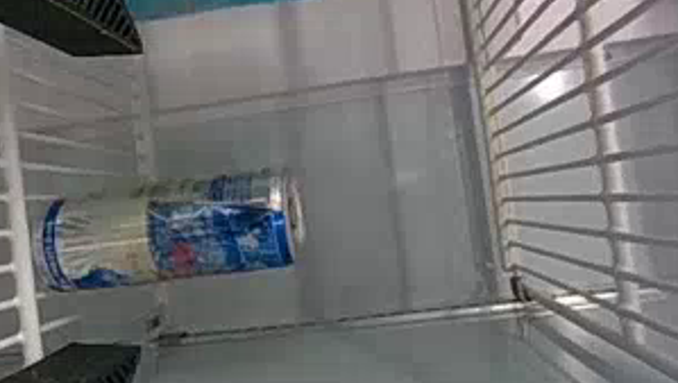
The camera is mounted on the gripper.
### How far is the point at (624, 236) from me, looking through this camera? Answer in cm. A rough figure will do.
21 cm

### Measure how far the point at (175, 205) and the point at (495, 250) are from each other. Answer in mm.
270 mm

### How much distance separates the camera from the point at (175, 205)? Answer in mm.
236 mm

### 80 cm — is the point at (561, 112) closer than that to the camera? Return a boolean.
true

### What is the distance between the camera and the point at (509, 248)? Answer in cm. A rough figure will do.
38 cm

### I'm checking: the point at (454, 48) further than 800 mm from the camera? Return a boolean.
false

